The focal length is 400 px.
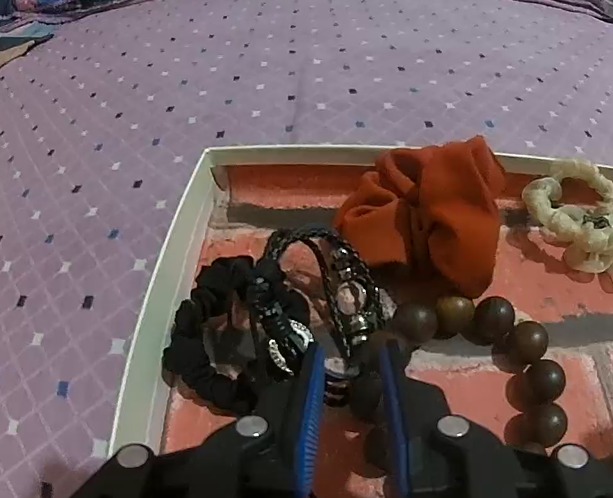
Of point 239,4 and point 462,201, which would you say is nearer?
point 462,201

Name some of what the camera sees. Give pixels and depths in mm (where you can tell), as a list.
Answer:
- purple diamond-pattern bedspread (93, 136): 302 mm
- cream scrunchie (580, 219): 190 mm
- white-walled tray (157, 271): 158 mm
- brown wooden bead bracelet (529, 341)
- black scrunchie (205, 341)
- orange scrunchie (426, 219): 159 mm

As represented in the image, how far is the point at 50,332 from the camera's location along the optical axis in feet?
0.578

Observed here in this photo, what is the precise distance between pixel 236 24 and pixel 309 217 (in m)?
0.406

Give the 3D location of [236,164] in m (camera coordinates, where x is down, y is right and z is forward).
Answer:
(-0.049, -0.041, 0.222)

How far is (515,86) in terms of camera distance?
335 millimetres

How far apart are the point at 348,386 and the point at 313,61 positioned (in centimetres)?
33.4

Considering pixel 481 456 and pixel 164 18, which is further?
pixel 164 18

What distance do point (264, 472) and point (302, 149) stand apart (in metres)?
0.178

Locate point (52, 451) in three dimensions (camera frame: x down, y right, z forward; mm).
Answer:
(90, -117, 134)

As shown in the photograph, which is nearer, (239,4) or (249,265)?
(249,265)

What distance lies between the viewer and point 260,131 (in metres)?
0.290

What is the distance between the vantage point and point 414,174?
180 millimetres

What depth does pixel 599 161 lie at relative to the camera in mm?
257

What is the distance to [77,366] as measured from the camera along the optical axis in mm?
164

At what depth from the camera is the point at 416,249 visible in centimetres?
16.8

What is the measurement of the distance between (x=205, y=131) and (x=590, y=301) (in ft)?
0.951

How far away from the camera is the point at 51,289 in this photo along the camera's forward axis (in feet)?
0.641
